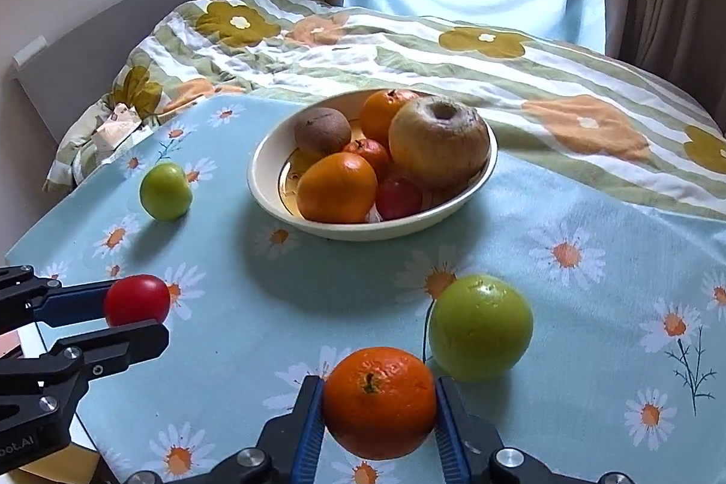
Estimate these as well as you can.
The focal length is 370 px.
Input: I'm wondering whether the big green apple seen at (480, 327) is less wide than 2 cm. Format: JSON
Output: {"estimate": false}
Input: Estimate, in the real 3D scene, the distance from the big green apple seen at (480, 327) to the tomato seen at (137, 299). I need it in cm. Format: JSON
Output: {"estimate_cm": 15.4}
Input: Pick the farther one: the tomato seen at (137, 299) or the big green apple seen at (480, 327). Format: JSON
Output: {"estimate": "big green apple"}
